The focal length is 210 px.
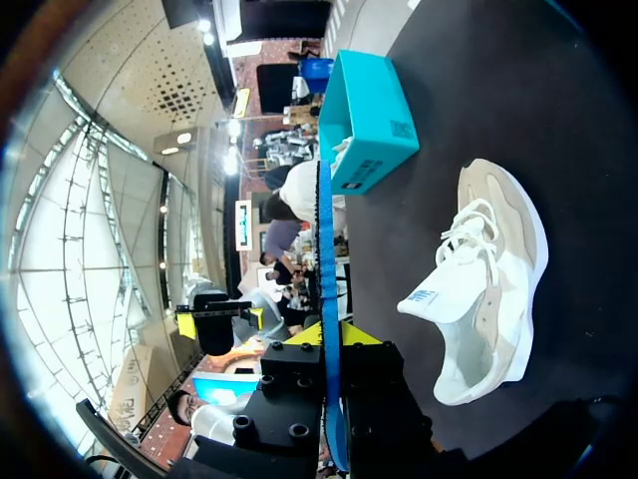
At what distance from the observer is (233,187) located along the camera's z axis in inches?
242.18

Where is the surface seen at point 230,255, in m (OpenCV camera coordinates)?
(-3.529, 0.366, 6.655)

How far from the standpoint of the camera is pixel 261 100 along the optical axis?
4.629 metres

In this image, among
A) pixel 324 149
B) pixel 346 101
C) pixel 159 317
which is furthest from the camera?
pixel 159 317

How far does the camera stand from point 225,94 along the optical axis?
4.398 metres

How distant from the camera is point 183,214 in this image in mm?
5375

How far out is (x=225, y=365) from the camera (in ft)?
12.019

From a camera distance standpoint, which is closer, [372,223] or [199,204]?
[372,223]

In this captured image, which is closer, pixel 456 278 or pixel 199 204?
pixel 456 278

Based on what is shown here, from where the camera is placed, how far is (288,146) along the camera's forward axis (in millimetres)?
4066

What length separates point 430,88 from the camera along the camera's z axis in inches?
11.15

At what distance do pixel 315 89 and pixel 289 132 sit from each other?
5.209 feet

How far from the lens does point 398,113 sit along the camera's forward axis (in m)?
0.356

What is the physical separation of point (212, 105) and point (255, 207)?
144.97 inches

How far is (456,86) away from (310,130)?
467.5 centimetres

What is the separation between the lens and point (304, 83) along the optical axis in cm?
231.1

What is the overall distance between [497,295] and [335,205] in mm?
1111

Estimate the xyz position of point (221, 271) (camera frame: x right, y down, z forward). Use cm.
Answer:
(-391.6, 93.5, 663.5)

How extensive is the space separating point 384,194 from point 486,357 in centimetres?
47.0

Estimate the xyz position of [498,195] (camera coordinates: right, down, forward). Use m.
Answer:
(0.168, -0.051, 0.160)

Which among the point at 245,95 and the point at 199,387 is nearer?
the point at 199,387

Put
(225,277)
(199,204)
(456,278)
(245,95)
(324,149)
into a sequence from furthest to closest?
(225,277) → (199,204) → (245,95) → (324,149) → (456,278)

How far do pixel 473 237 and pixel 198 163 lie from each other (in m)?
7.134
